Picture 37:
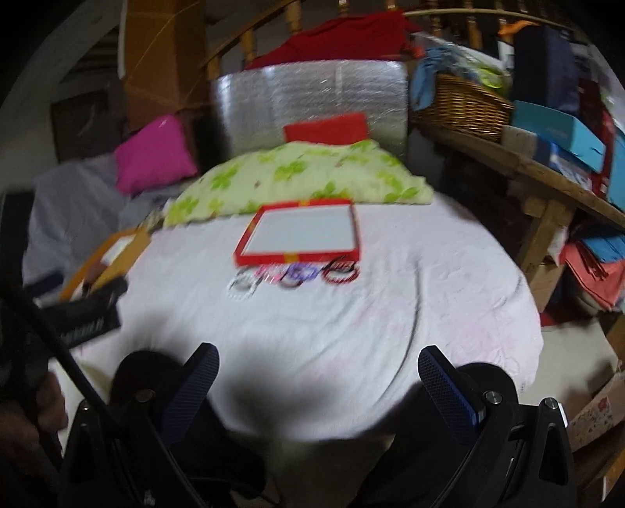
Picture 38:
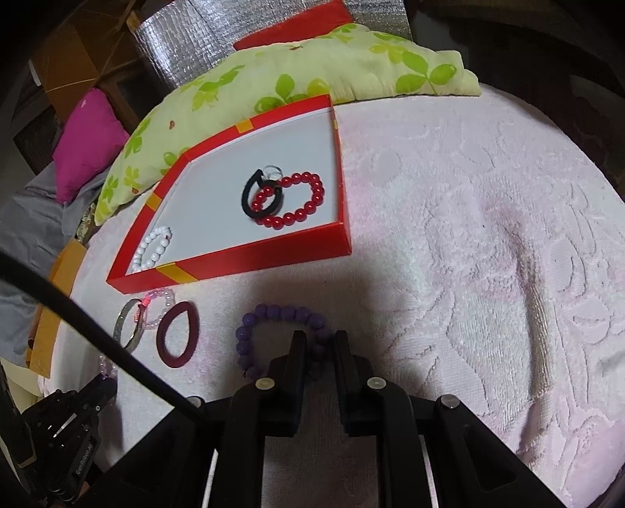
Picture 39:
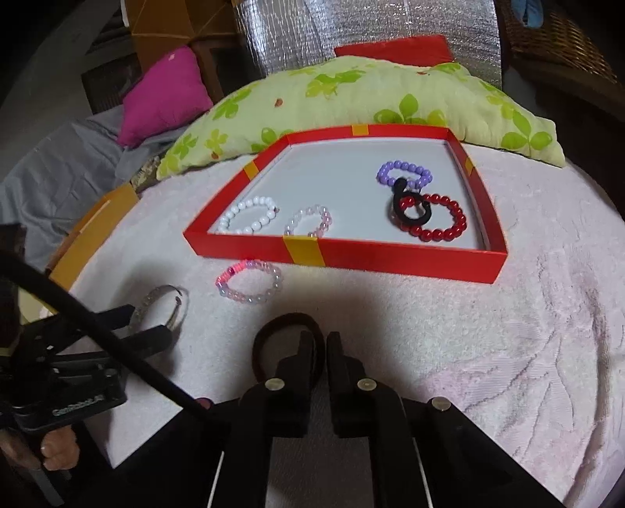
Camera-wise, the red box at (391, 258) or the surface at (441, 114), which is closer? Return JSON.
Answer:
{"result": "red box at (391, 258)"}
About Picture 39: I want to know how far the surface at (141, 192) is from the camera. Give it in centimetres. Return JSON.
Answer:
{"result_cm": 51.2}
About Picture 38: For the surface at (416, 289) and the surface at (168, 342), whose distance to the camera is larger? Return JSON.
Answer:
{"result": "surface at (168, 342)"}
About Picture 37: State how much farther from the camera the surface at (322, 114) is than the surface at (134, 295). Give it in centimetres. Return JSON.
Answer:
{"result_cm": 54.8}
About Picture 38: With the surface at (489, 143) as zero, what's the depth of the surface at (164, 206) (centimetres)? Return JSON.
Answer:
{"result_cm": 10.4}
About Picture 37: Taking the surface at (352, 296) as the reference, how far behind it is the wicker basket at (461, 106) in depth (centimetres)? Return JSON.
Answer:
{"result_cm": 14.7}
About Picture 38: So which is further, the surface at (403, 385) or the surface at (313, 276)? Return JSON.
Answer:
{"result": "surface at (313, 276)"}
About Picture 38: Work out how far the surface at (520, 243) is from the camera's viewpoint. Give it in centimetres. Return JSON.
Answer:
{"result_cm": 12.3}
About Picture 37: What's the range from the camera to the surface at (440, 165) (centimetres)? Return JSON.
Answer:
{"result_cm": 109.7}
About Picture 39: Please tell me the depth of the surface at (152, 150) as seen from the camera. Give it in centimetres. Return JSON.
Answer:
{"result_cm": 54.5}
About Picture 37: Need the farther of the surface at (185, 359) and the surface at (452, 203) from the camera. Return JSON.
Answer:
{"result": "surface at (452, 203)"}
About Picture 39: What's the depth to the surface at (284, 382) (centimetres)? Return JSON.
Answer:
{"result_cm": 7.6}
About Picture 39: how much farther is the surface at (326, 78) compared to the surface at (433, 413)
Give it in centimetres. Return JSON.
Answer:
{"result_cm": 27.2}
